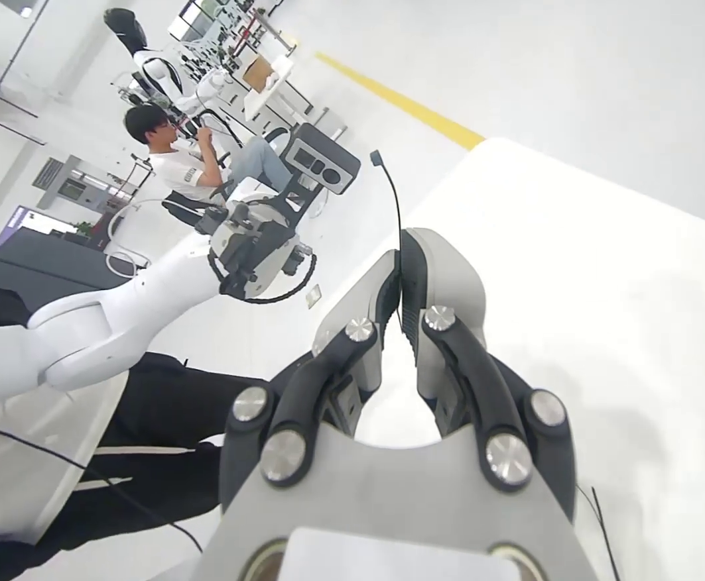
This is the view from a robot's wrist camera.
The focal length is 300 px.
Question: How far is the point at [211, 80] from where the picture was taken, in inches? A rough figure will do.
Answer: 88

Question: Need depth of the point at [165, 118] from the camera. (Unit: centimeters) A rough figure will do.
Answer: 204

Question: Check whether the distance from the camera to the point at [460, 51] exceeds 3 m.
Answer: No

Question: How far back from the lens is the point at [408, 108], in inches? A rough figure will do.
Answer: 78

